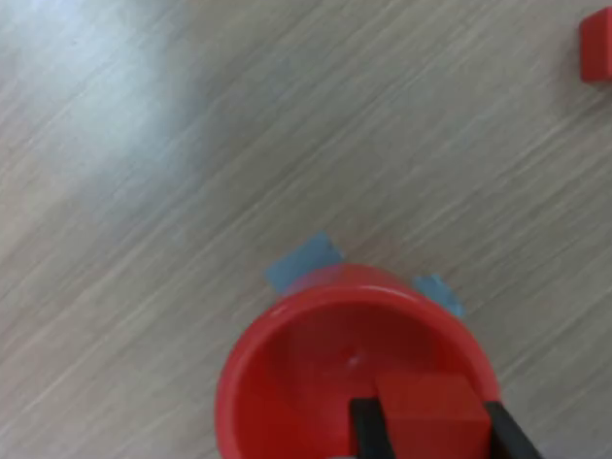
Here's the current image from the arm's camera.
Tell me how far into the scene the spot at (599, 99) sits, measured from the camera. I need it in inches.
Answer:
The camera sees the spot at (599, 99) at a depth of 10.0 in.
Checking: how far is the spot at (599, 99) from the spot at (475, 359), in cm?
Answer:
Going straight from the spot at (599, 99) to the spot at (475, 359) covers 13.3 cm.
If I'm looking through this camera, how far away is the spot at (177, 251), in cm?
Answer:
The depth of the spot at (177, 251) is 26.8 cm.
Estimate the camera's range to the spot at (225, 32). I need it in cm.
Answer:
From where the picture was taken, the spot at (225, 32) is about 25.4 cm away.
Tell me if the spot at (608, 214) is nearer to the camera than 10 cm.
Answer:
no
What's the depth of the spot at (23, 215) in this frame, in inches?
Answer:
The distance from the camera to the spot at (23, 215) is 10.5 in.
